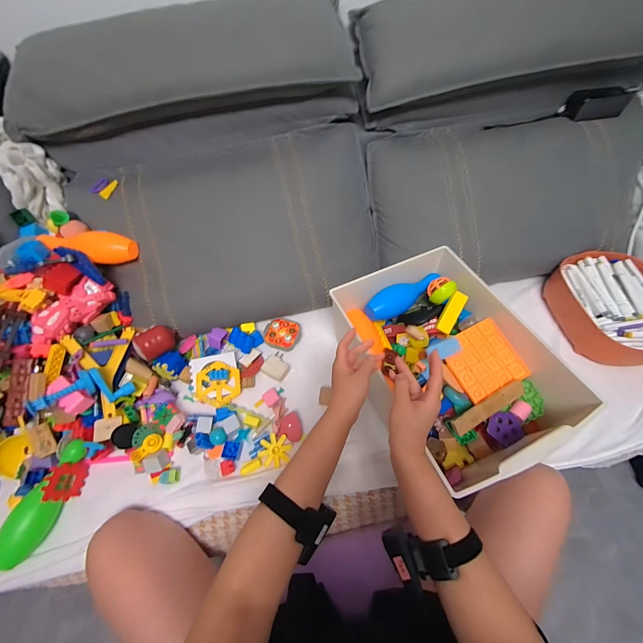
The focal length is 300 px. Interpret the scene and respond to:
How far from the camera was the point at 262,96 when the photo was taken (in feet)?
2.171

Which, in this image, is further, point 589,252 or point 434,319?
point 589,252

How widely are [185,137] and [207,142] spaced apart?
0.047 m

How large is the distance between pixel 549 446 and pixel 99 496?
2.596 feet

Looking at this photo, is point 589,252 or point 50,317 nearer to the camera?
point 50,317

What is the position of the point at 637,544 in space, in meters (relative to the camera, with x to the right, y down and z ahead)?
(0.848, 0.598, 0.793)

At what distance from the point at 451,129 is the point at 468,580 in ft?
2.901

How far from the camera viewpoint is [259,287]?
74.6cm

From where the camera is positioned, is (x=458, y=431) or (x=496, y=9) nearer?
(x=458, y=431)

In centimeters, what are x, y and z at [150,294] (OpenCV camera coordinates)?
(-38.3, -6.1, 66.3)

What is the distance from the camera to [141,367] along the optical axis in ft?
2.153

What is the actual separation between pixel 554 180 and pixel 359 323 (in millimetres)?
571

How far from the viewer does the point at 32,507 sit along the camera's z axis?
52.1 centimetres

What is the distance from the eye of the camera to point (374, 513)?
558 millimetres

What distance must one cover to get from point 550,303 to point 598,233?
0.192m

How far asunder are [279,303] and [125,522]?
50.8 centimetres

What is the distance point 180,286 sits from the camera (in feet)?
2.217

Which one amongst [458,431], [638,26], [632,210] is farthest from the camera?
[632,210]

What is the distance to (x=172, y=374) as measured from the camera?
647 millimetres

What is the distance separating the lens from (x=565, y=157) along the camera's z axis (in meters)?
0.689

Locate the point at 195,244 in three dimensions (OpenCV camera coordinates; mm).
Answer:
(-294, -180, 691)

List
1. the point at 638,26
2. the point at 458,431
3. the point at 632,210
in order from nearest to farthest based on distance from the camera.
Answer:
the point at 458,431 → the point at 638,26 → the point at 632,210

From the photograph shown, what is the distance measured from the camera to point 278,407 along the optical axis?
0.615m
